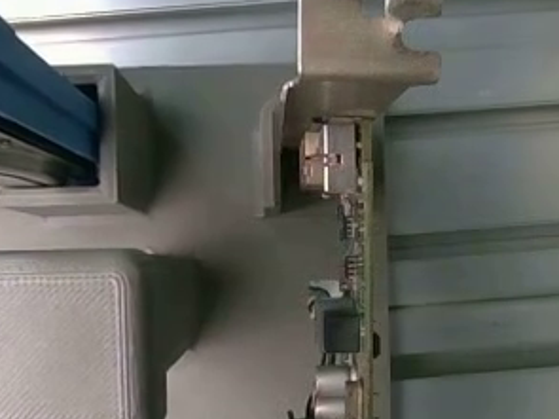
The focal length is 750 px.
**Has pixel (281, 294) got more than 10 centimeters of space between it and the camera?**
Yes

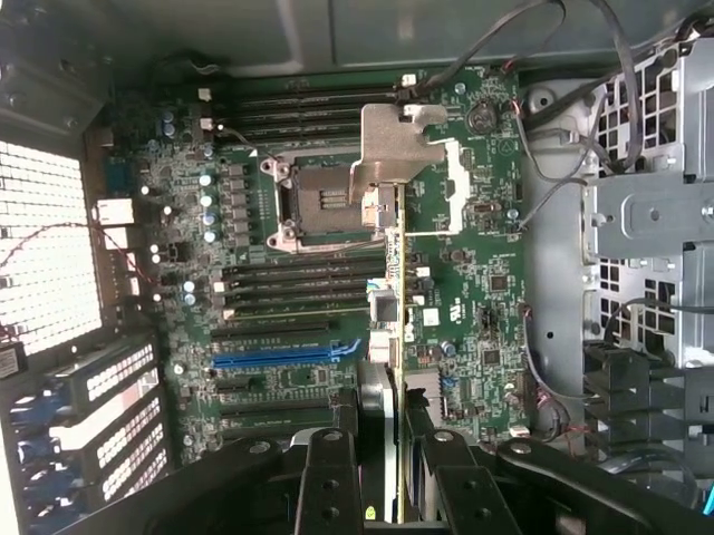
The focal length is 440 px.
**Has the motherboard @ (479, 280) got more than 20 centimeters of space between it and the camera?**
Yes

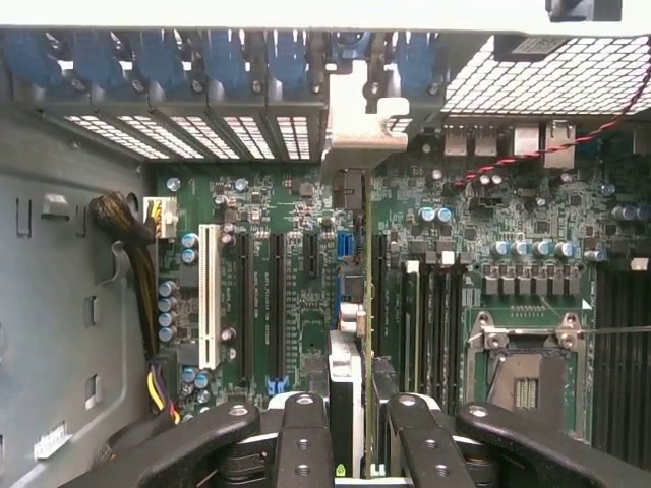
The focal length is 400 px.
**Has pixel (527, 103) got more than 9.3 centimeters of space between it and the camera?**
Yes

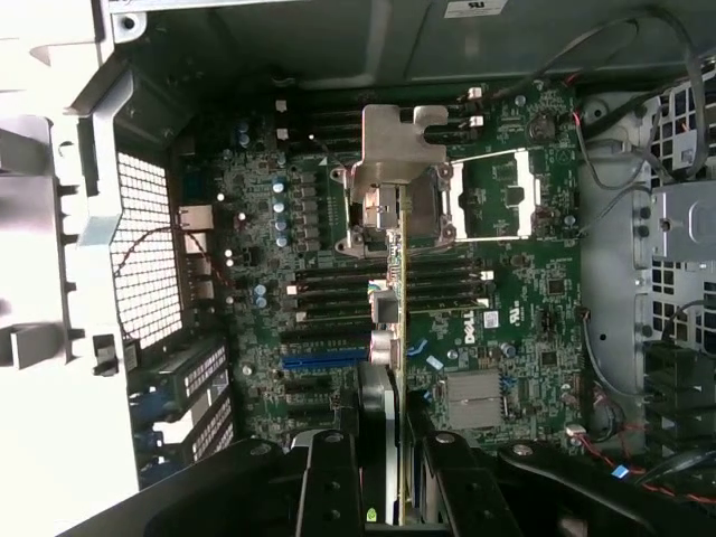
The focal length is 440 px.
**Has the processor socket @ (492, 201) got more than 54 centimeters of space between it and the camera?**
No

